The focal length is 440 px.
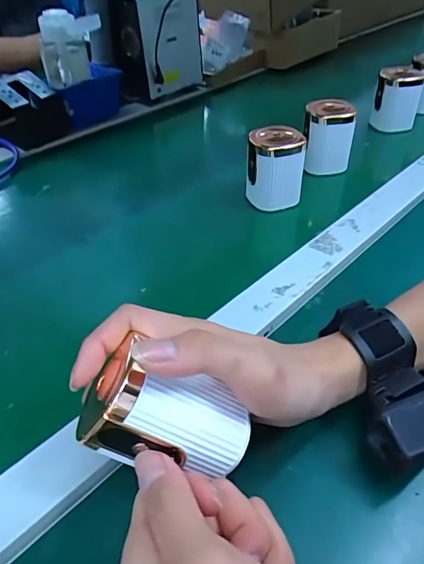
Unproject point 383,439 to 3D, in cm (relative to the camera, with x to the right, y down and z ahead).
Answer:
(9.3, 8.5, 23.7)

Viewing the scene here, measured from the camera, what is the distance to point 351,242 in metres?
0.41

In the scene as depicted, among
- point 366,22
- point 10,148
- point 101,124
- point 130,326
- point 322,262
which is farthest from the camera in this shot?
point 366,22

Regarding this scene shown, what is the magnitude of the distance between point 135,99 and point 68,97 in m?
0.14

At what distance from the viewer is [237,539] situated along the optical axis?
0.607 ft

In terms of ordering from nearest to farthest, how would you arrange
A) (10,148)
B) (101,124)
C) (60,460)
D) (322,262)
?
(60,460)
(322,262)
(10,148)
(101,124)

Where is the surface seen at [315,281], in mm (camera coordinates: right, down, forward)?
(88, 0, 373)

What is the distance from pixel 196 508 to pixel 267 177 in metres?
0.34

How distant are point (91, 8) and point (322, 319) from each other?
1.957 ft

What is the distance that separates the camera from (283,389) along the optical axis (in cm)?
21.1

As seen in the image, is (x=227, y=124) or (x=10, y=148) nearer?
(x=10, y=148)

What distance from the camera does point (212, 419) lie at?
0.21 m

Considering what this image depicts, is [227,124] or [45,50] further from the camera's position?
[227,124]

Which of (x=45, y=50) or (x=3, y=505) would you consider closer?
(x=3, y=505)

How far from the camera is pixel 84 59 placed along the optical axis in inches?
24.60

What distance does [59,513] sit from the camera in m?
0.24

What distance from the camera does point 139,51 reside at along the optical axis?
67.4 cm

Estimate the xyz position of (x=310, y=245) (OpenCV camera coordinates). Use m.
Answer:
(0.092, -0.034, 0.410)

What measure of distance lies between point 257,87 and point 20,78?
41.6 centimetres

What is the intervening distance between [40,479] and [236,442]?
121mm

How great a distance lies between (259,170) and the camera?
0.45 metres

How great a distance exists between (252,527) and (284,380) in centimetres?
6.5

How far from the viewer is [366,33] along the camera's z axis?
41.56 inches
